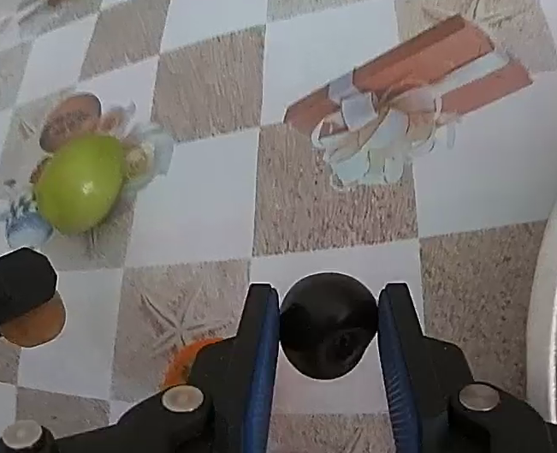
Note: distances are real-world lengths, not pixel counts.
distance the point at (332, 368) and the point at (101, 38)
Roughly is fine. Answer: approx. 0.27m
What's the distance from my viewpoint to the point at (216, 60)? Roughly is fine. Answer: approx. 0.26m
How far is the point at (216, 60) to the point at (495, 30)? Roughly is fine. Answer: approx. 0.14m
